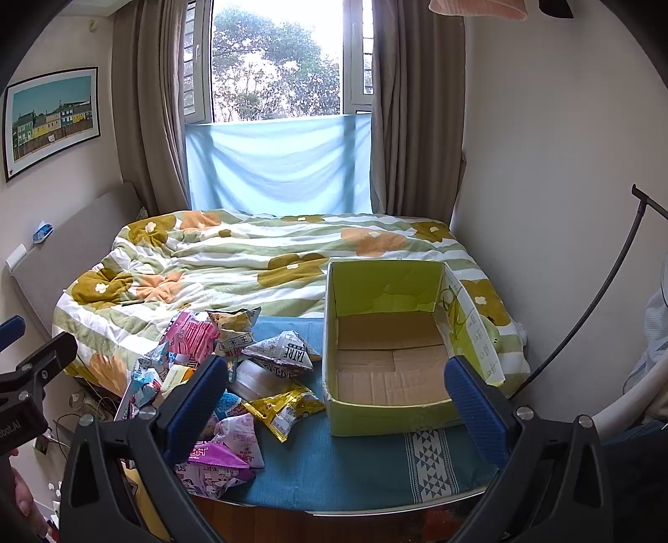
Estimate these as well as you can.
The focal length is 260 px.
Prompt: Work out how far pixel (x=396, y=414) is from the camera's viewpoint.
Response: ~0.28 metres

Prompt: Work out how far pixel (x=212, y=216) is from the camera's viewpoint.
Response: ~1.33 metres

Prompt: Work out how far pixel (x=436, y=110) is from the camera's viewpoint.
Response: ~1.12 metres

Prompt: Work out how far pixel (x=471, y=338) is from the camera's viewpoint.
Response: ~0.39 metres

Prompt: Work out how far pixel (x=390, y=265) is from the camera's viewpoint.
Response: ~0.52 metres

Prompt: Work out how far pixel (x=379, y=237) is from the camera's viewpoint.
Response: ~1.15 metres

